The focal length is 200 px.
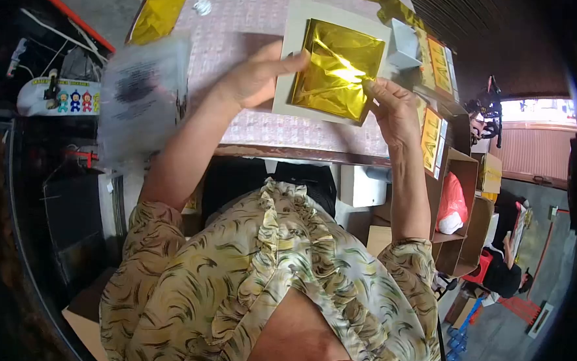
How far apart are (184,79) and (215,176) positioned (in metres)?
0.28

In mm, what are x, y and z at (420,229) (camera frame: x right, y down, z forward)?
(260, 94, 326)

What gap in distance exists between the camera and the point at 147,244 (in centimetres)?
19.4

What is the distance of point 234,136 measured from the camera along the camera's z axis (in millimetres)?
369

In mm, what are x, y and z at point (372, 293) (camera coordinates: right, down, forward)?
(106, 137, 204)

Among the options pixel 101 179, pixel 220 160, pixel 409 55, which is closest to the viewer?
pixel 409 55

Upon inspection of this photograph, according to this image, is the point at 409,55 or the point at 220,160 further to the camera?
the point at 220,160

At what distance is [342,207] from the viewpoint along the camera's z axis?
119.5 cm

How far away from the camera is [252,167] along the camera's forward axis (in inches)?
23.30

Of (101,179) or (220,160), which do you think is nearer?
(220,160)

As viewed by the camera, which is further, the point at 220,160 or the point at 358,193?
the point at 358,193

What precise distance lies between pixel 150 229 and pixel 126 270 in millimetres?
72

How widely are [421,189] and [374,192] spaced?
82.2cm

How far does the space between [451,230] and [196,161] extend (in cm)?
120.6

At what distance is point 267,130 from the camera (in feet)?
1.26

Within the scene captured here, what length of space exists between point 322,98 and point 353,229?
1.06 metres

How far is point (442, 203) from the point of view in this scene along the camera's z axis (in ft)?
2.70

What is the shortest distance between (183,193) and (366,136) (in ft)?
1.27

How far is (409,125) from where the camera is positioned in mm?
250

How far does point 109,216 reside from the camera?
2.536 feet

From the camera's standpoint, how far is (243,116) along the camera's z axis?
0.38 meters

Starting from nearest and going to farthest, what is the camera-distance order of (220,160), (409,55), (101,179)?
(409,55) < (220,160) < (101,179)

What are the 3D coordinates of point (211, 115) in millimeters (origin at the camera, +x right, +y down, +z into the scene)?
(-105, -91, 254)
